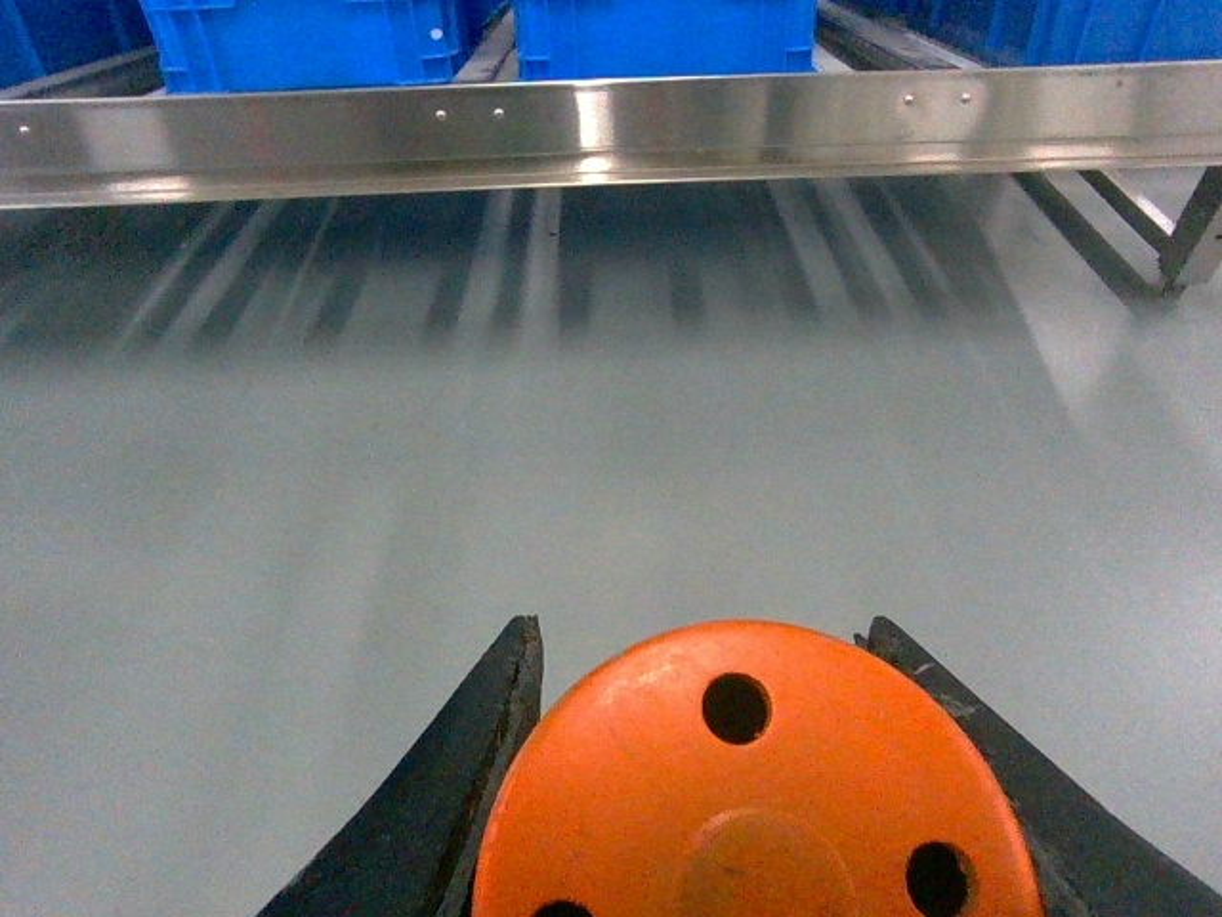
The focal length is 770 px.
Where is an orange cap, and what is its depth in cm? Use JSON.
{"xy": [753, 768], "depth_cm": 6.4}
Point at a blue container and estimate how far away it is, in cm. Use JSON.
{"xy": [569, 39], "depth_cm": 78.9}
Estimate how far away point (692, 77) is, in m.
0.76
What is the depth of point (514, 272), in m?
1.24
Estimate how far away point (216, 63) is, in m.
0.82
